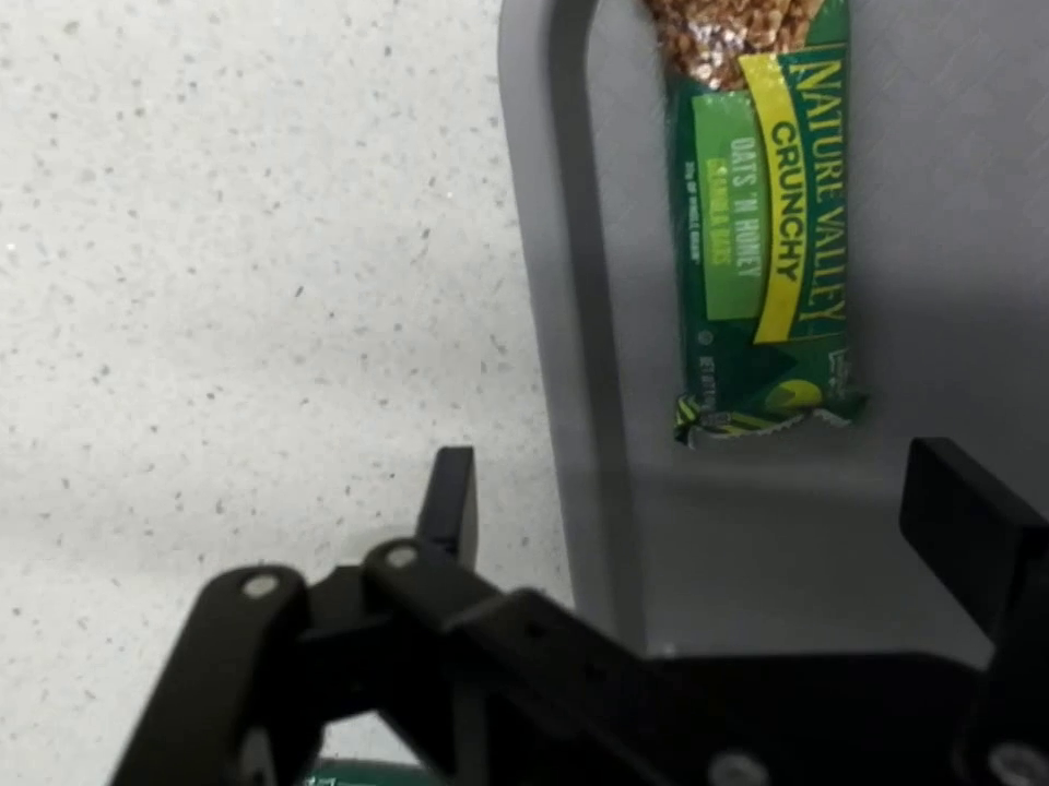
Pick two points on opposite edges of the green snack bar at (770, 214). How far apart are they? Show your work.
Physical span ≈ 3.9 cm
Edge pixels: (673, 221), (846, 210)
Apparent span = sqrt((846 - 673)^2 + (221 - 210)^2) = 173 px
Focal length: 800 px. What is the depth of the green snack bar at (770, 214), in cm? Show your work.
Distance = focal length * physical span / apparent span = 800 * 3.9 / 173 = 18.0 cm
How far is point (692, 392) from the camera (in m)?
0.207
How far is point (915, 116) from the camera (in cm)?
20.0
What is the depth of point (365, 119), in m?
0.208
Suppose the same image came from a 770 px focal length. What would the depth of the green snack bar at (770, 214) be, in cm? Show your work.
Distance = focal length * physical span / apparent span = 770 * 3.9 / 173 = 17.4 cm
